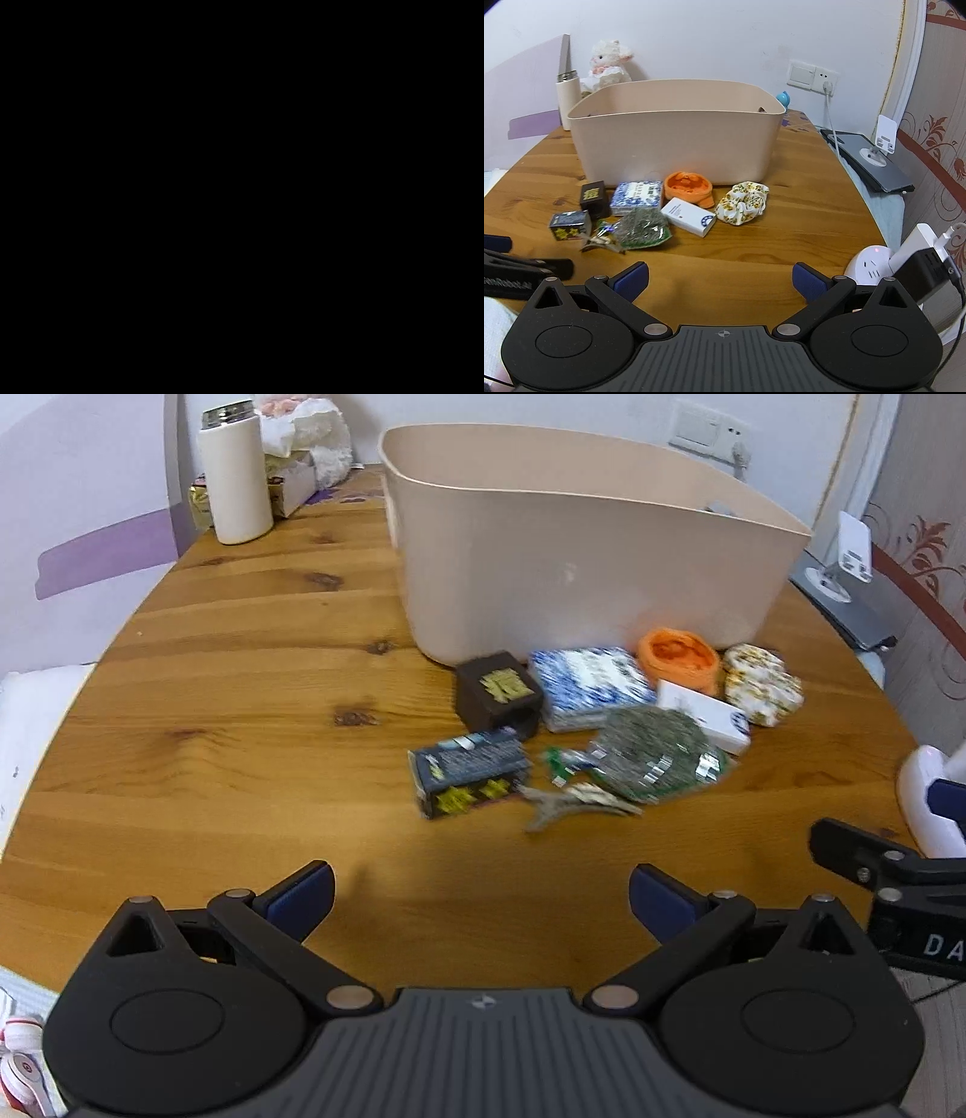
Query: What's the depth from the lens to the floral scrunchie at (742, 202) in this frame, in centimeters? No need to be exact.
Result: Somewhere near 27 cm.
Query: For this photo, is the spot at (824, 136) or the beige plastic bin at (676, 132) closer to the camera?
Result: That would be the beige plastic bin at (676, 132).
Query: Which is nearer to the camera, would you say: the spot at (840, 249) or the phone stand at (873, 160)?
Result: The spot at (840, 249).
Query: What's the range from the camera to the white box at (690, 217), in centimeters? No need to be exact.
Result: Depth: 26 cm.
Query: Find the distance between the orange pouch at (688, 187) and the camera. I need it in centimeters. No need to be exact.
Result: The camera is 30 cm from the orange pouch at (688, 187).
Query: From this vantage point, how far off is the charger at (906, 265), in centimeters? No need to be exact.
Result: Around 14 cm.
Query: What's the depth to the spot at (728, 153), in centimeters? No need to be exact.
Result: Depth: 28 cm.
